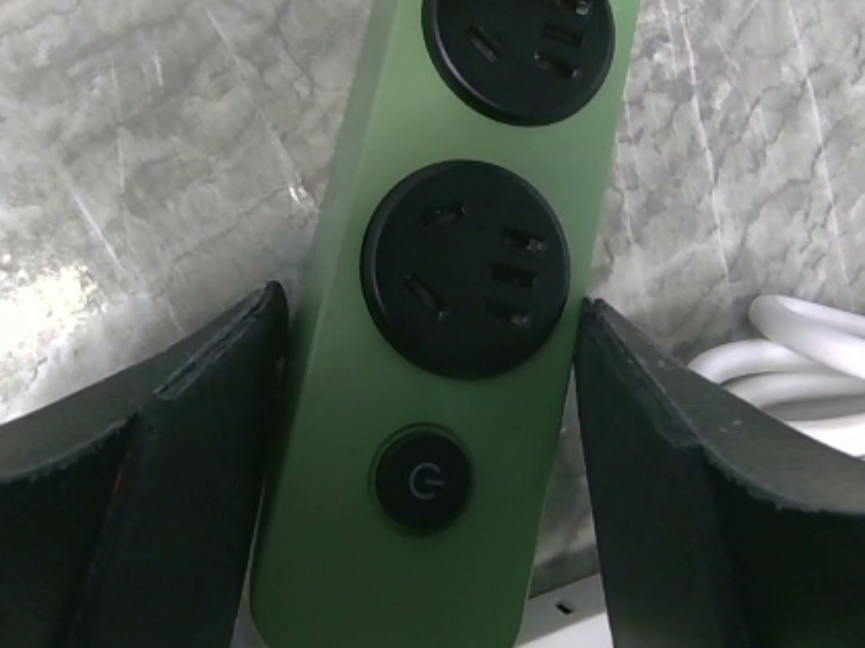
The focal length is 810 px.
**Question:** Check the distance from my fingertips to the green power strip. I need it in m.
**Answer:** 0.025 metres.

